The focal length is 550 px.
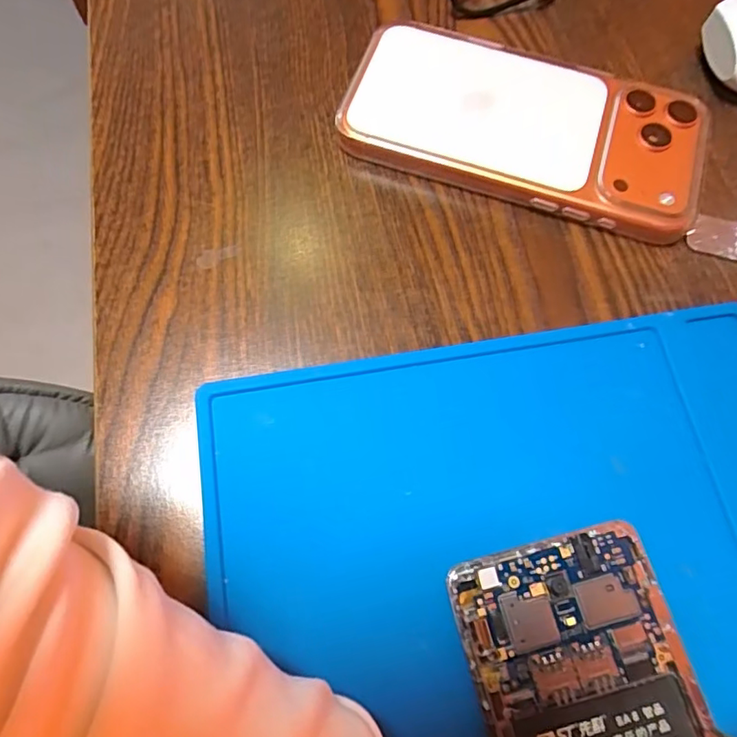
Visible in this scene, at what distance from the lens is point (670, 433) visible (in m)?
0.211

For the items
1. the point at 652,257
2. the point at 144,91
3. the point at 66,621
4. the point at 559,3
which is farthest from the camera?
the point at 559,3

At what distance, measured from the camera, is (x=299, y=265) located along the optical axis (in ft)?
0.772

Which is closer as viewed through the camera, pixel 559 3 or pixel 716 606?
pixel 716 606

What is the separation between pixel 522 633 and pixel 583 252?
158mm

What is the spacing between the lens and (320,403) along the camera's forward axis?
0.214m

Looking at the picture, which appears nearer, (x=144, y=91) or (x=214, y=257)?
(x=214, y=257)

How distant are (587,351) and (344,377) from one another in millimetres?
99

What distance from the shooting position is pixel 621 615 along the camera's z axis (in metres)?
0.181

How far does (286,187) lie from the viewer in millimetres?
250

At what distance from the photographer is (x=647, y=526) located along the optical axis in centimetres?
20.1

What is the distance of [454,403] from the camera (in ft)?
0.712

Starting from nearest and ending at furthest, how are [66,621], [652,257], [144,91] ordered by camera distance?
[66,621] → [652,257] → [144,91]

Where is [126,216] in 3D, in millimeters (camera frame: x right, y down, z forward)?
(-107, -67, 242)

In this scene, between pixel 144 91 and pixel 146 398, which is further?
pixel 144 91

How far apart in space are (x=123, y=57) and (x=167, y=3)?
0.042 m

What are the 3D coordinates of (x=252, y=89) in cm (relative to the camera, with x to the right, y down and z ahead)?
(-5.6, -13.6, 26.6)

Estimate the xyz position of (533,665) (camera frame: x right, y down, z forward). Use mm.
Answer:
(53, 96, 176)

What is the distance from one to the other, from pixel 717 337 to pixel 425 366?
0.396ft

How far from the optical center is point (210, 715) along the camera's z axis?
0.104 m

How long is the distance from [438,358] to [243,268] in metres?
0.092

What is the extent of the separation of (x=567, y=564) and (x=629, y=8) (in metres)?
0.295

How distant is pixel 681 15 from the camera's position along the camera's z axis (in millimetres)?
293
